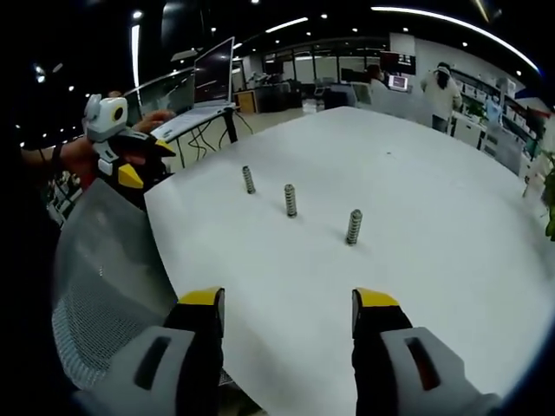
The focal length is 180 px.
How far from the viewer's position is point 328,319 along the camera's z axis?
17.5cm

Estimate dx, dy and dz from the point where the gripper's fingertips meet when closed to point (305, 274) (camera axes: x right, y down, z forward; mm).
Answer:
(23, 18, 99)

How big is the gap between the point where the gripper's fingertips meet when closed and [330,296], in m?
0.095

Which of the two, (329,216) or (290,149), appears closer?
(329,216)

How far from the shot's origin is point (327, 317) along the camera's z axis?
0.582 feet

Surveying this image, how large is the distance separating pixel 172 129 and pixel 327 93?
4706 millimetres

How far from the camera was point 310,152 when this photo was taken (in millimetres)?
486

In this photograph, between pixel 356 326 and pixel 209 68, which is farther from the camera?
pixel 209 68

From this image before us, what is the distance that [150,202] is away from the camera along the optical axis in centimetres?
41.5

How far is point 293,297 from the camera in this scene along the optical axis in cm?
20.2

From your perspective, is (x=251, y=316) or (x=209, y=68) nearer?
(x=251, y=316)

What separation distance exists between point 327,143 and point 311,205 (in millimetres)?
301

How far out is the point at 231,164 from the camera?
19.42 inches

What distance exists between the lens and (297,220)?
298mm

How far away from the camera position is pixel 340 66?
4.249 meters

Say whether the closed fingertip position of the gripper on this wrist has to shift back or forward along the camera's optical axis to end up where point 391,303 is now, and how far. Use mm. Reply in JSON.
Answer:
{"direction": "back", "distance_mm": 49}

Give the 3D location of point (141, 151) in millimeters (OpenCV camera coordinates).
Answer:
(-268, -114, 255)

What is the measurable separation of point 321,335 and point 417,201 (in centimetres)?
30.2

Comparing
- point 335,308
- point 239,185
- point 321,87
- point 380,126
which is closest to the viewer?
point 335,308

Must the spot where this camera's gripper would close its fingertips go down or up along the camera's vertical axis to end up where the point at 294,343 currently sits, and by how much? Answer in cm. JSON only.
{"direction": "down", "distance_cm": 7.9}

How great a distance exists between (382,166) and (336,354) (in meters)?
0.410

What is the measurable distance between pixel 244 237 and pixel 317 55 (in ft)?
20.759

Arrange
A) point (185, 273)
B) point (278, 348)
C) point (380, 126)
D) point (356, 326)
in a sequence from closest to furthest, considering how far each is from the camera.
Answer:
point (356, 326) → point (278, 348) → point (185, 273) → point (380, 126)

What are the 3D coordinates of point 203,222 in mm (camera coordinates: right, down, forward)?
(-152, 20, 323)

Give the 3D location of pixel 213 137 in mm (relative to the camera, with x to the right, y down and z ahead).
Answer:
(-1412, -1493, 3287)

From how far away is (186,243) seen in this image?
0.287m

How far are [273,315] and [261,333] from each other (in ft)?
0.087
